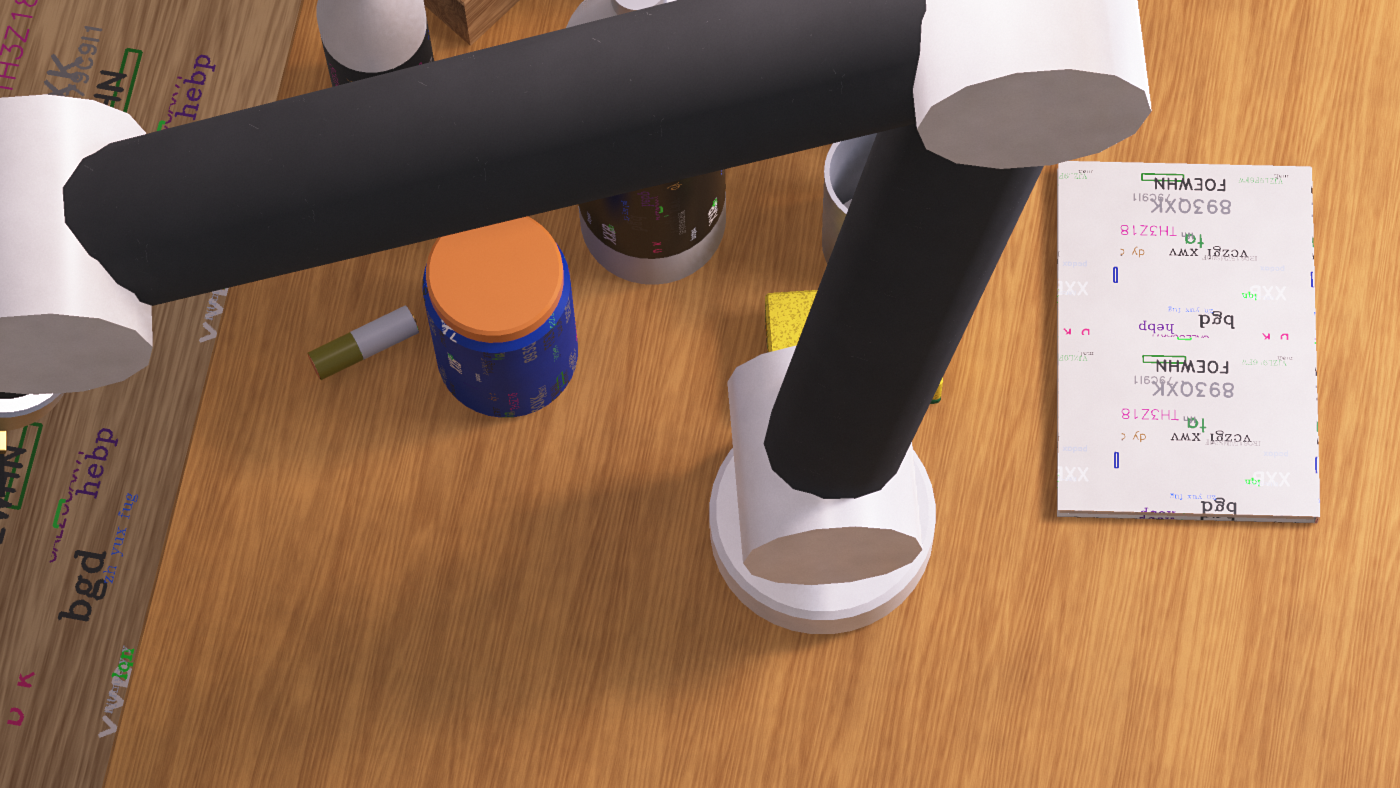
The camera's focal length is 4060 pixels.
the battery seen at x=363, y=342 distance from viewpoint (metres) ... 2.40
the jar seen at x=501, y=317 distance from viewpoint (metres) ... 2.28
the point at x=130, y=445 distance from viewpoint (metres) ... 3.07
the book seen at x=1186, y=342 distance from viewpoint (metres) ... 2.39
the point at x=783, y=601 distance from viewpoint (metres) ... 2.32
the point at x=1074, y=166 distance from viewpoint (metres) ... 2.43
